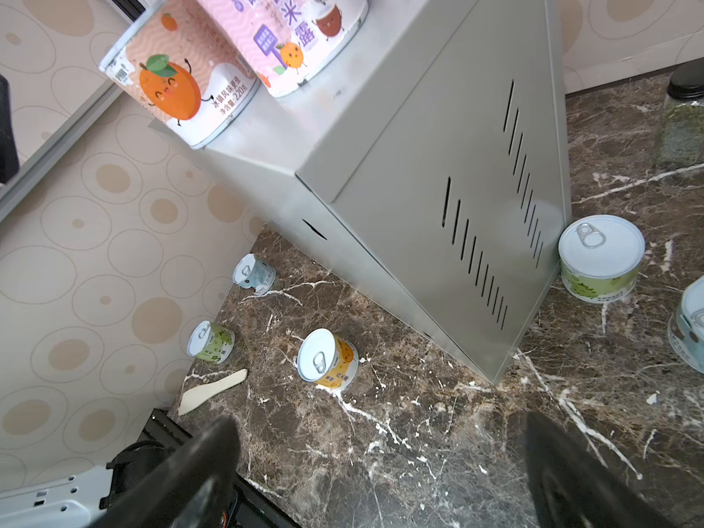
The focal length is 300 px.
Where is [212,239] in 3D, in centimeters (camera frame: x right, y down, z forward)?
(-38.3, -6.6, 86.9)

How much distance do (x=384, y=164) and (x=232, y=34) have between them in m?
0.096

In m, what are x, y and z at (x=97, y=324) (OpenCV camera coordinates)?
(-0.540, 0.120, 0.693)

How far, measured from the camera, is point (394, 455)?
38.3 centimetres

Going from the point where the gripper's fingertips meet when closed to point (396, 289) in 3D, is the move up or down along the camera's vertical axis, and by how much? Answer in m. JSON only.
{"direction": "up", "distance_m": 0.034}

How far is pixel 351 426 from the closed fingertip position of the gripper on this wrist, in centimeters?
38.5

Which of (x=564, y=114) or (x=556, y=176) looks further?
(x=556, y=176)

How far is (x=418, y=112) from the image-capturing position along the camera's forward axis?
140mm

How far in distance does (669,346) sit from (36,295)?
0.984m

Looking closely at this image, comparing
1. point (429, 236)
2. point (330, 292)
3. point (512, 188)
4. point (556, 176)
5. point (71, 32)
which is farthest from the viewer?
point (71, 32)

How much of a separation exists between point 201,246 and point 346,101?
83.4 cm

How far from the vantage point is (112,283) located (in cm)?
71.0

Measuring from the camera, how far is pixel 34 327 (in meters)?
0.625

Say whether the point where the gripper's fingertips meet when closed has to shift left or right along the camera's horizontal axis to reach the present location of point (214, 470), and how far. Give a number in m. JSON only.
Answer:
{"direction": "left", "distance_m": 0.047}

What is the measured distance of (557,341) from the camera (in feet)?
1.080

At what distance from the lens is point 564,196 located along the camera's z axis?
293 mm

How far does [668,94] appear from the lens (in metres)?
0.290

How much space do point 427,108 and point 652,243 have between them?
1.194ft

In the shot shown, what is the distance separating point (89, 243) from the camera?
0.679 m

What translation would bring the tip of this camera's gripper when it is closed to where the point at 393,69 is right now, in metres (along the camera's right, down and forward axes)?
(0.010, -0.127, 0.030)

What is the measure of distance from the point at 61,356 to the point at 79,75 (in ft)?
1.750

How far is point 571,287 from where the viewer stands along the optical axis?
13.08 inches

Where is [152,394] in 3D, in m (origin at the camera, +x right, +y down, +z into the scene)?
(-0.477, 0.294, 0.771)

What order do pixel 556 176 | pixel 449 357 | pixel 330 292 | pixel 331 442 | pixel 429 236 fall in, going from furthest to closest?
pixel 330 292 > pixel 331 442 > pixel 449 357 > pixel 556 176 > pixel 429 236

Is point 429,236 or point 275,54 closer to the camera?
point 275,54

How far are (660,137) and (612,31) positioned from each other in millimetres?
221
